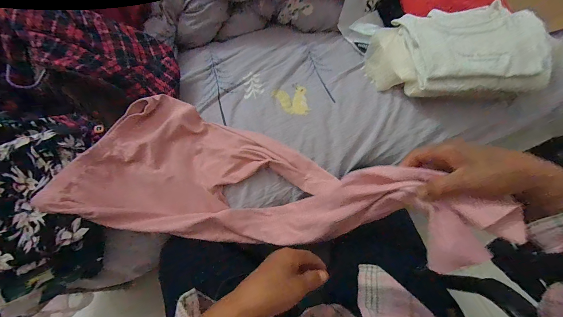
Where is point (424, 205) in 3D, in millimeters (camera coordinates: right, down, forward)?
(181, 60, 305)

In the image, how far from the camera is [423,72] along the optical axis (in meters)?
0.557

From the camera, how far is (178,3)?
0.689 metres

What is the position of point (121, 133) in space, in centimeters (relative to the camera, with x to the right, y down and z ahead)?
(-35.2, -5.5, 53.1)

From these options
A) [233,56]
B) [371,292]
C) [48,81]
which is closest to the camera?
[371,292]

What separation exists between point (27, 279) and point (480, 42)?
40.64 inches

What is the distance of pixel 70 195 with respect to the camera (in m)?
0.444

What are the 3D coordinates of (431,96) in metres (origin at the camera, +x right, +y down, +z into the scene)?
(0.352, -0.145, 0.568)

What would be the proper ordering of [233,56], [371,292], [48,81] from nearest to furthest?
[371,292] < [48,81] < [233,56]

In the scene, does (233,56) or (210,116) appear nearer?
(210,116)

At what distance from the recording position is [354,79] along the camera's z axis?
26.33 inches

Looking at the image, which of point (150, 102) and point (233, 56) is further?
point (233, 56)

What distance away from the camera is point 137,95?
1.868 feet

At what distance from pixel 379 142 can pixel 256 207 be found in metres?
0.345

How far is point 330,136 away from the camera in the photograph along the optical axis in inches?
23.42

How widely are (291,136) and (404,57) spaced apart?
1.125 ft

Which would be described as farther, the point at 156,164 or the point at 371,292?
the point at 156,164

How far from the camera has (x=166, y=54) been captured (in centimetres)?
62.7

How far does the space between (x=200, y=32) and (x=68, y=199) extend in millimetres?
586

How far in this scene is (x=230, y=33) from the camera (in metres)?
0.798

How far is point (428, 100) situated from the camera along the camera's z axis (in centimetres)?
59.0

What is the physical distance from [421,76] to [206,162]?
53.8 centimetres

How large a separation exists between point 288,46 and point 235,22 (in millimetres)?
191
